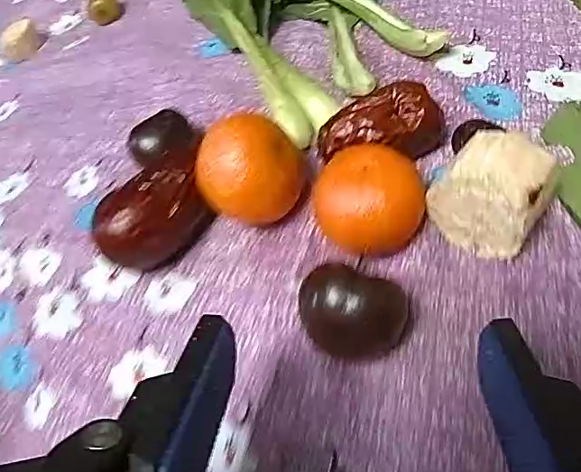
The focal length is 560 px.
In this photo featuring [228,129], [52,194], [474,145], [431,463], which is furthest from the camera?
[52,194]

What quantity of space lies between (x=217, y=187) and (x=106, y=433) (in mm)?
104

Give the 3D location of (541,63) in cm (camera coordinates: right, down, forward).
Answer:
(10.4, -7.1, 20.5)

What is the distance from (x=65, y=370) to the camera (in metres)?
0.178

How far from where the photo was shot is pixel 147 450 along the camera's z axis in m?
0.080

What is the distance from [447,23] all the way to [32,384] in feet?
0.764

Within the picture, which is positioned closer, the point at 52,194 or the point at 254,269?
the point at 254,269

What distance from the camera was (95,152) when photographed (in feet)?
0.826

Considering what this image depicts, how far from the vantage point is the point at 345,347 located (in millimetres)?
146

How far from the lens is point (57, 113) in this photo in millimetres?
289

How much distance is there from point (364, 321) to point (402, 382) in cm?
2.0

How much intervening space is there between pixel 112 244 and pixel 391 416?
4.16 inches

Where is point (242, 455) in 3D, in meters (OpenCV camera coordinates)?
(-0.014, 0.060, 0.143)

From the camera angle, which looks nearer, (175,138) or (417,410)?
(417,410)

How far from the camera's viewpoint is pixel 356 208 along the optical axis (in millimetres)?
156

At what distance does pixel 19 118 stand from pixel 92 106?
63 millimetres

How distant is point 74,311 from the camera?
0.633 feet

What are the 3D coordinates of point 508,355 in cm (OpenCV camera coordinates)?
(4.1, 2.4, 9.9)

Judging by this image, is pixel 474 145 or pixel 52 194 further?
pixel 52 194

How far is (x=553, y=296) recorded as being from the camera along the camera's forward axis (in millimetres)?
143

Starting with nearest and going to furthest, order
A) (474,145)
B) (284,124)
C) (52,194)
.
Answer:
(474,145) → (284,124) → (52,194)

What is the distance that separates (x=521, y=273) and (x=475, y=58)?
0.110 meters

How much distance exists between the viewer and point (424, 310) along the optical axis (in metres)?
0.154
